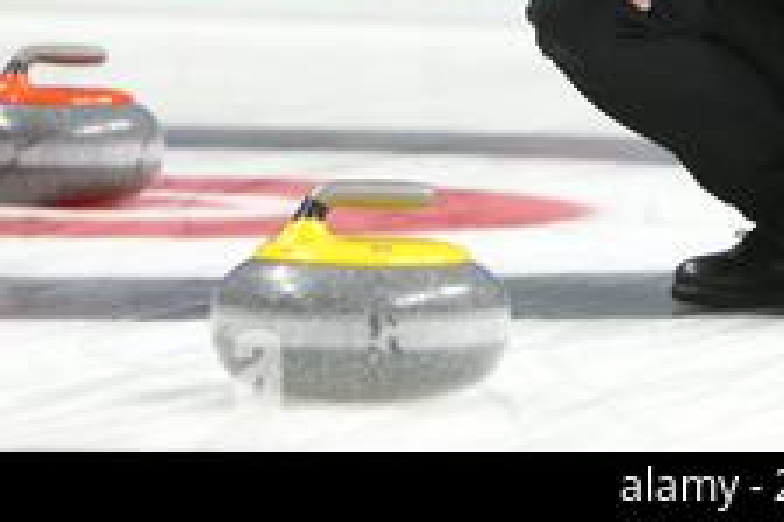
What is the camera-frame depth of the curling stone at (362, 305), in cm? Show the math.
Edges: (213, 297), (510, 299)
Actual span across the view: about 24.4 cm
Span in the image = sqrt((510 - 213)^2 + (299 - 297)^2) = 297 px
Focal length: about 6260 px
Depth = focal length * actual span / span in the image = 6260 * 24.4 / 297 = 514.3 cm
